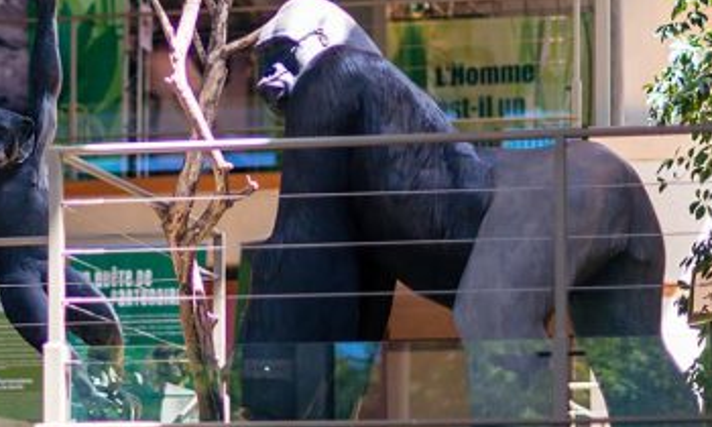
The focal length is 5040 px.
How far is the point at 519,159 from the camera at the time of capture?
48.1 feet

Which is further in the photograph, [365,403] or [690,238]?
[690,238]

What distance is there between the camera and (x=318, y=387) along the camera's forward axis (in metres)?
14.0

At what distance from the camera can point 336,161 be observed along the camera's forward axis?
48.9 ft

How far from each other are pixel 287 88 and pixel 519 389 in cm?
215

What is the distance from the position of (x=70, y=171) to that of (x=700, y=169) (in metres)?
11.0

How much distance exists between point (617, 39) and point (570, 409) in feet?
41.8

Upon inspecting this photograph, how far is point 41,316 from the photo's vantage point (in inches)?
839

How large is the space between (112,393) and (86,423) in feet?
1.09

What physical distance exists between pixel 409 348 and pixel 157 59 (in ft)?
47.1

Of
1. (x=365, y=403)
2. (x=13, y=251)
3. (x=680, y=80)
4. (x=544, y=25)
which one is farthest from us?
(x=544, y=25)

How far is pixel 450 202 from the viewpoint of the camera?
14657 millimetres

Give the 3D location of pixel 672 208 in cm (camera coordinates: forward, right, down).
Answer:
(2431, 152, -2)

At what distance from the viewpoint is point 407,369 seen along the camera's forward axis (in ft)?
45.4

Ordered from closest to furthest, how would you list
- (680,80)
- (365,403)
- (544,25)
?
(365,403) → (680,80) → (544,25)

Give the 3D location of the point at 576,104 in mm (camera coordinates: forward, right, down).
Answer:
(26179, 1145, -564)

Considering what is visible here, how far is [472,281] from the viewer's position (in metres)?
14.4

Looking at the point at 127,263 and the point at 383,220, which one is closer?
the point at 383,220

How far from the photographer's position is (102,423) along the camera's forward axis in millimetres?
14059

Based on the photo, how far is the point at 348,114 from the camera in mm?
15003

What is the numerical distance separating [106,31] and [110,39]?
0.25 ft

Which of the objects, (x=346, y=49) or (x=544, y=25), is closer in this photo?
(x=346, y=49)

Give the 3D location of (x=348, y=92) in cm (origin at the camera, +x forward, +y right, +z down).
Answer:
(1502, -2, -36)
